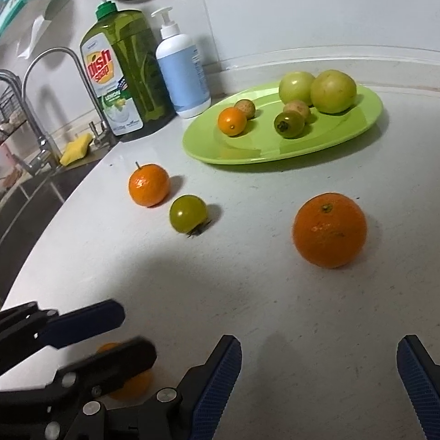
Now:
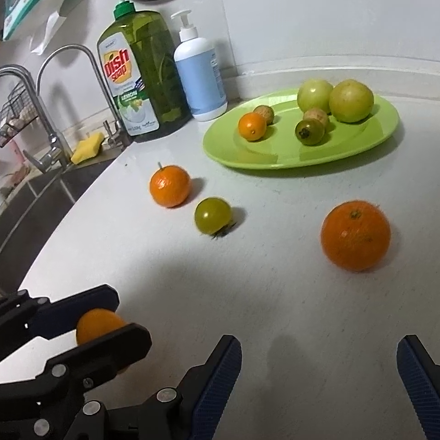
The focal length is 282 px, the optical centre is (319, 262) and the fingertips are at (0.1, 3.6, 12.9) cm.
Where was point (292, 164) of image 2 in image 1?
[270, 158]
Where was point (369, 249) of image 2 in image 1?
[341, 244]
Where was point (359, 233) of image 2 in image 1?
[330, 228]
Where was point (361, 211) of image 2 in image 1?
[333, 204]
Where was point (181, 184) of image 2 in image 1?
[159, 183]
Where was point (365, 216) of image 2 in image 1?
[337, 210]
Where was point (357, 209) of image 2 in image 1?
[328, 203]
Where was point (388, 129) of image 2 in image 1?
[371, 119]
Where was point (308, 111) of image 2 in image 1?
[289, 104]
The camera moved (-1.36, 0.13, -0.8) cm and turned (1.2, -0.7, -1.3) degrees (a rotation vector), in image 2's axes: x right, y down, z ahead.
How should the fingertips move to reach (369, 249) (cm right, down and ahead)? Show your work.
In image 1: (341, 244)
Lens distortion: small
Without the rotation = (341, 244) rotated by (-1.2, 0.7, 1.3) degrees = (345, 250)
Parallax in x = 345 - 369 = -24 px
Pixels from centre = 345 - 319 = 26 px
Depth = (focal length * move right - pixels from centre * move ahead) / parallax = (282 * (-1.36) - 26 * (-0.8)) / (-24) = (-383.52 - (-20.8)) / (-24) = -362.72 / (-24) = 15.1 cm
Right of the camera = (x - centre x) * depth / focal length = (369 - 319) * 15.1 / 282 = 2.7 cm
Down from the camera = (y - centre y) * depth / focal length = (249 - 262) * 15.1 / 282 = -0.7 cm
Offset = (right, down, depth) - fingertips = (2.7, -0.7, 15.1) - (0.1, 3.6, 12.9) = (2.6, -4.3, 2.2) cm
Would the fingertips close on that exact spot? no
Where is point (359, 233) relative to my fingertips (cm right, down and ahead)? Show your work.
In image 1: (330, 228)
Lens distortion: small
Without the rotation = (330, 228) rotated by (-1.2, 0.7, 1.3) degrees = (334, 234)
Parallax in x = 334 - 359 = -25 px
Pixels from centre = 334 - 319 = 15 px
Depth = (focal length * move right - pixels from centre * move ahead) / parallax = (282 * (-1.36) - 15 * (-0.8)) / (-25) = (-383.52 - (-12)) / (-25) = -371.52 / (-25) = 14.9 cm
Right of the camera = (x - centre x) * depth / focal length = (359 - 319) * 14.9 / 282 = 2.1 cm
Down from the camera = (y - centre y) * depth / focal length = (233 - 262) * 14.9 / 282 = -1.5 cm
Offset = (right, down, depth) - fingertips = (2.1, -1.5, 14.9) - (0.1, 3.6, 12.9) = (2.0, -5.1, 2.0) cm
Would the fingertips close on that exact spot? no
